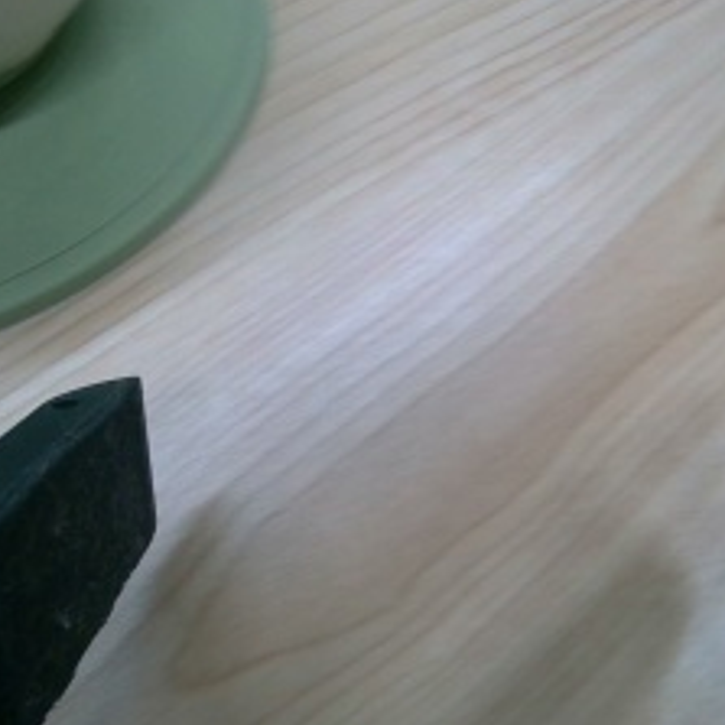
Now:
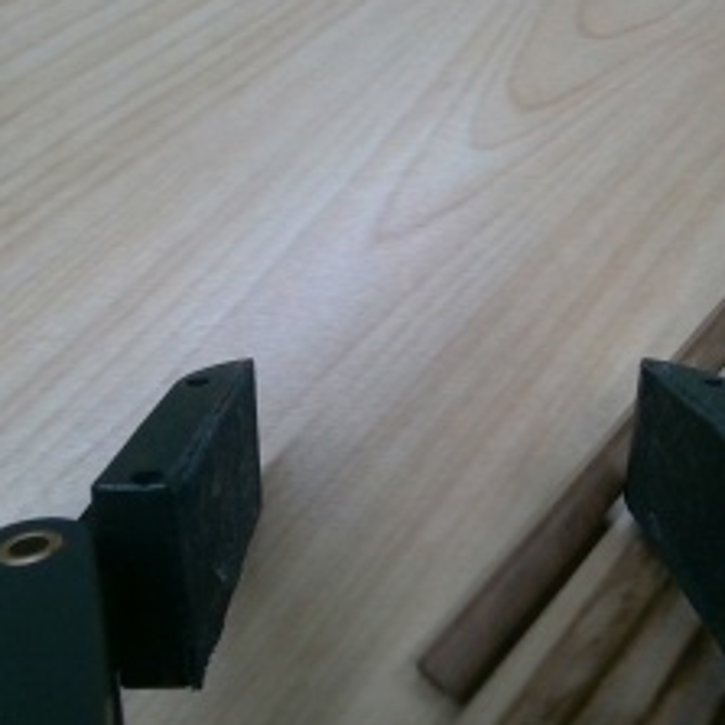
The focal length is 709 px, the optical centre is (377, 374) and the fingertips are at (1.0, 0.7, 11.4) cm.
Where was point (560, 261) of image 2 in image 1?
out of view
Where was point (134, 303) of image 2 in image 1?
[497, 246]
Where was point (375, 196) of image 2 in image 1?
[716, 181]
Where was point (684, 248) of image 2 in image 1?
out of view
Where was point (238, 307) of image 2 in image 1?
[590, 263]
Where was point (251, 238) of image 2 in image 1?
[602, 203]
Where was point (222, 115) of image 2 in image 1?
[573, 88]
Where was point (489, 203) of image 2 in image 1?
out of view
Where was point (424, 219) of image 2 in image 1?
out of view
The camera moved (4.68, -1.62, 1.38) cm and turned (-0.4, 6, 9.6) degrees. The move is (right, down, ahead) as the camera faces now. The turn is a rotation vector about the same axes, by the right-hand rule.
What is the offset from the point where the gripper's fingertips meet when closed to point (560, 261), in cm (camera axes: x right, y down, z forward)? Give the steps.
Match in image 1: out of view, so can't triangulate
Depth: about 13.2 cm
Right of the camera = (x - centre x) * depth / focal length = (560 - 377) * 13.2 / 709 = 3.4 cm
Down from the camera = (y - centre y) * depth / focal length = (261 - 374) * 13.2 / 709 = -2.1 cm
From the fingertips = (right, down, depth) - fingertips = (3.4, -2.1, 13.2) - (1.0, 0.7, 11.4) = (2.4, -2.8, 1.8) cm
Between the fingers? no
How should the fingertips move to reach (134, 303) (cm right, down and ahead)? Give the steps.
Match in image 1: (497, 246)
Lens distortion: small
With the camera's turn undone = (497, 246) rotated by (0.4, -6, -9.6) degrees = (399, 230)
Disparity in x = 399 - 134 = 265 px
Pixels from centre = 399 - 377 = 22 px
Depth = (focal length * move right - pixels from centre * move ahead) / disparity = (709 * 4.68 - 22 * 1.38) / 265 = (3318.12 - 30.36) / 265 = 3287.76 / 265 = 12.4 cm
Right of the camera = (x - centre x) * depth / focal length = (134 - 377) * 12.4 / 709 = -4.2 cm
Down from the camera = (y - centre y) * depth / focal length = (303 - 374) * 12.4 / 709 = -1.2 cm
From the fingertips = (right, down, depth) - fingertips = (-4.2, -1.2, 12.4) - (1.0, 0.7, 11.4) = (-5.2, -1.9, 1.0) cm
Between the fingers? no
